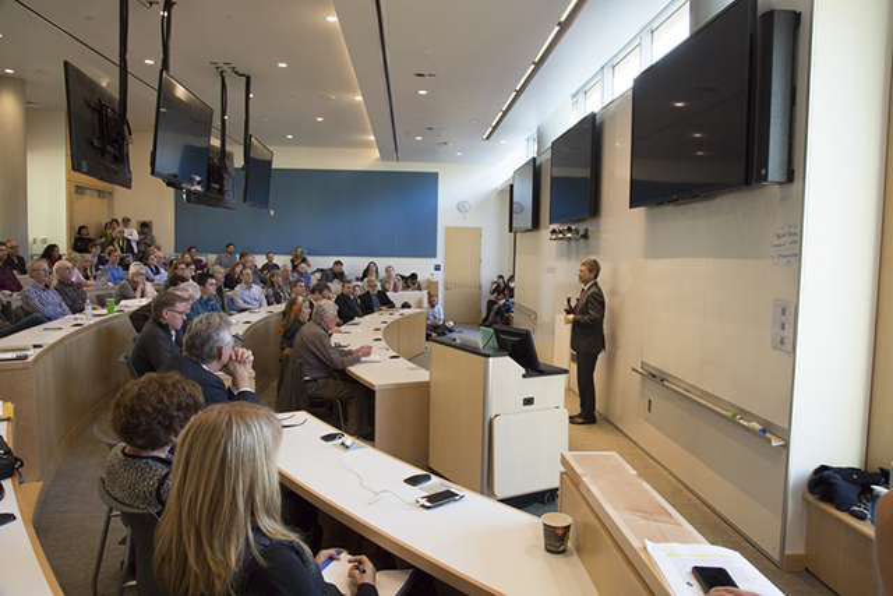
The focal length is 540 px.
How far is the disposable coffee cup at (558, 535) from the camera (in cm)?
174.3
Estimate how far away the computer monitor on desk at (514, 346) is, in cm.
344.5
